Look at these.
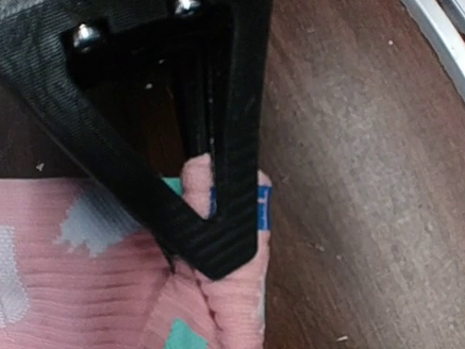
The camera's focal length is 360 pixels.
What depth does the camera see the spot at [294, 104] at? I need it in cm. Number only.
11.7
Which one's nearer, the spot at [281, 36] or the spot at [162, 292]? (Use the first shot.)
spot at [162, 292]
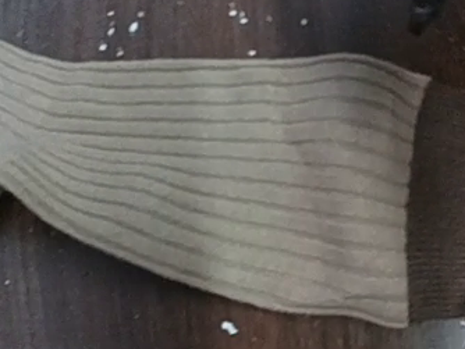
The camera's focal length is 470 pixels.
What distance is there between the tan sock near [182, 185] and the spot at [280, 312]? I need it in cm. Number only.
5.2
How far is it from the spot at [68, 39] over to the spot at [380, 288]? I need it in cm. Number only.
16.1
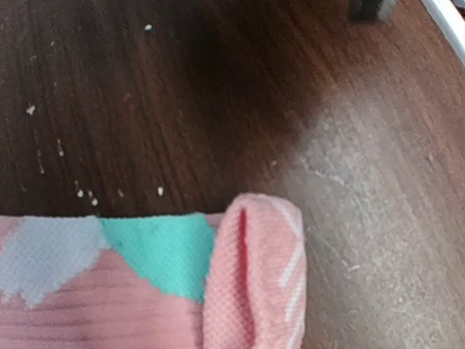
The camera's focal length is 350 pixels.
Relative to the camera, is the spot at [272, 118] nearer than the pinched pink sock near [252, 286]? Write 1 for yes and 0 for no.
0
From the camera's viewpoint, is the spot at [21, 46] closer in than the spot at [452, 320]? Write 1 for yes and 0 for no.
0
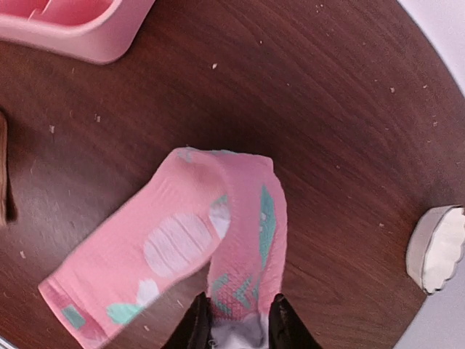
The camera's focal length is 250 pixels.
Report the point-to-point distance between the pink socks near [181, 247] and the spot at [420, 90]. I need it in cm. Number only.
37.1
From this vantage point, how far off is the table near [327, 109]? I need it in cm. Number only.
23.8
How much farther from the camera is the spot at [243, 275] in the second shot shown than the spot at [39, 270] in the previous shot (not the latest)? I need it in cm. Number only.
4.1
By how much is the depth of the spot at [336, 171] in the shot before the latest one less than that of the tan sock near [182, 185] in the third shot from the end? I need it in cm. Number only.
4.8
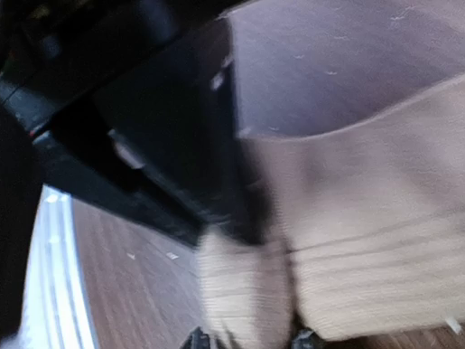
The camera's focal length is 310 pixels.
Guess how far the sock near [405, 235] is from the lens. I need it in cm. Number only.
8.2
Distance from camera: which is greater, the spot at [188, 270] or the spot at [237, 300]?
spot at [188, 270]
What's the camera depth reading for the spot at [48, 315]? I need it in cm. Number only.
19.5
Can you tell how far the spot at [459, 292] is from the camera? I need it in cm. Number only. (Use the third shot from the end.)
9.5
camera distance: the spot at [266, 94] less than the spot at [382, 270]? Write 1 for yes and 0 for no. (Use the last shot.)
0
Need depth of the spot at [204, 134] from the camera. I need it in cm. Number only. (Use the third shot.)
11.1
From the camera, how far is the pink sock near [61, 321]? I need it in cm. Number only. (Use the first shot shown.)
10.6
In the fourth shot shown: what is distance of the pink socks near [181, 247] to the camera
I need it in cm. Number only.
19.1
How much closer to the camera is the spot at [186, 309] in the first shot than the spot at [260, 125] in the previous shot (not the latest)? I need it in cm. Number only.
12.9
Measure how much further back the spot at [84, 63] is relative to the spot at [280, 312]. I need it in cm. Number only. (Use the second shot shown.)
5.0
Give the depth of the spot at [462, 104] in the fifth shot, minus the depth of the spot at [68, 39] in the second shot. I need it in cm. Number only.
-11.0
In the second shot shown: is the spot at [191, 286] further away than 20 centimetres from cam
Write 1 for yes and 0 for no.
0
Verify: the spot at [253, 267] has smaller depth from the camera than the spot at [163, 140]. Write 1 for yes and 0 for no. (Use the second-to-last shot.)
1
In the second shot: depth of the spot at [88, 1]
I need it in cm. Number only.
19.6
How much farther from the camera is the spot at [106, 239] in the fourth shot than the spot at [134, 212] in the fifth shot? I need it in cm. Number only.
10.2
